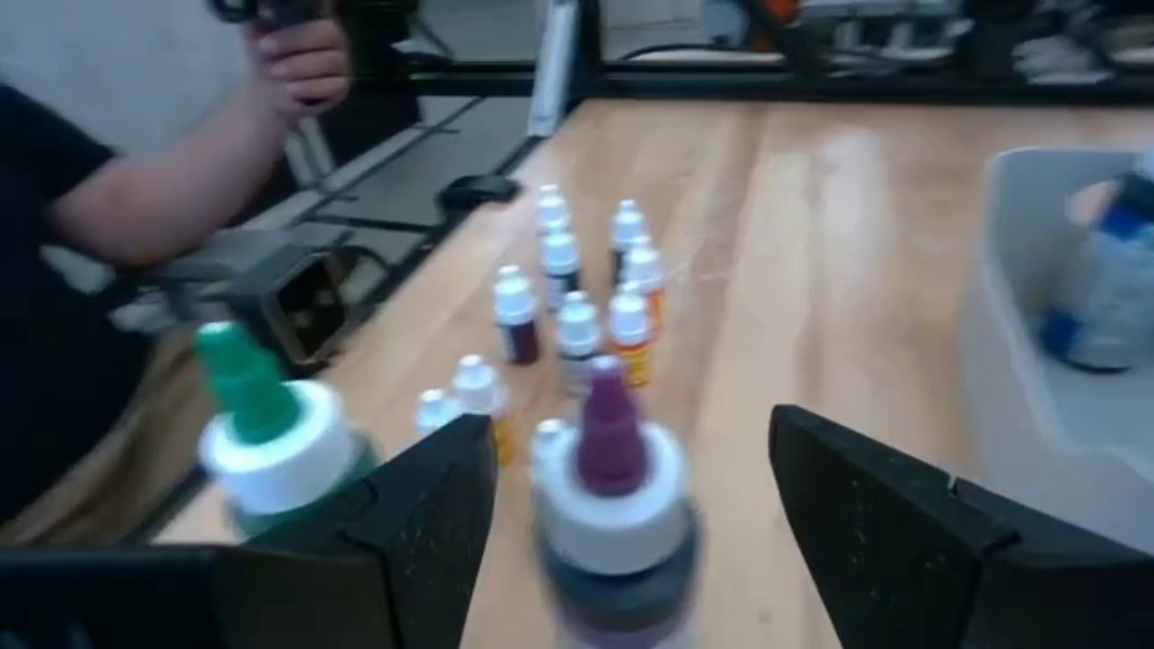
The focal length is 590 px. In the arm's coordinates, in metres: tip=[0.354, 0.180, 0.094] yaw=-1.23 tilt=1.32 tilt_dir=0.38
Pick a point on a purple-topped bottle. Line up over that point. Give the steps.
Purple-topped bottle: pixel (610, 487)
Where the gripper would land: (639, 460)
Gap right in the image ≈ -0.006 m
Gap up in the image ≈ 0.000 m
Image right, in the arm's axes = (cos(yaw), sin(yaw)) = (cos(-1.23), sin(-1.23)) = (0.334, -0.942)
Image up, in the arm's axes = (-sin(yaw), cos(yaw)) = (0.942, 0.334)
Move = gap right * image right + gap up * image up = -0.006 * (0.334, -0.942) + 0.000 * (0.942, 0.334) = (-0.002, 0.006) m
New position = tip + move = (0.354, 0.180) + (-0.002, 0.006) = (0.352, 0.186) m
Distance to move = sqrt((-0.002)^2 + 0.006^2) = 0.006 m
Lined up to begin with (within 0.02 m)? 0.006 < 0.02, so yes
